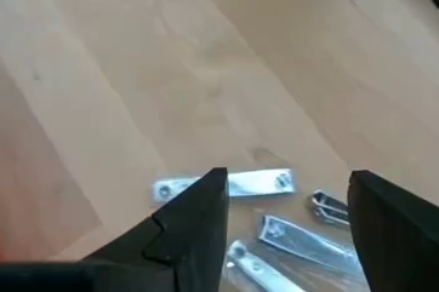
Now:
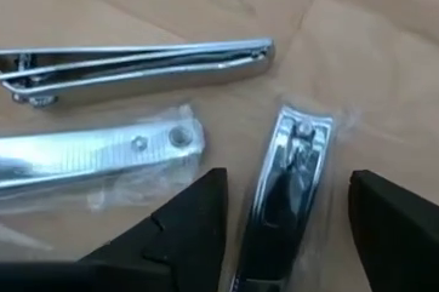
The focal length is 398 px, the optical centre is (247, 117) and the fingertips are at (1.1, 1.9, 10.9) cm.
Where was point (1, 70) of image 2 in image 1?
[316, 199]
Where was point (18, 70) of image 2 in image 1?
[322, 202]
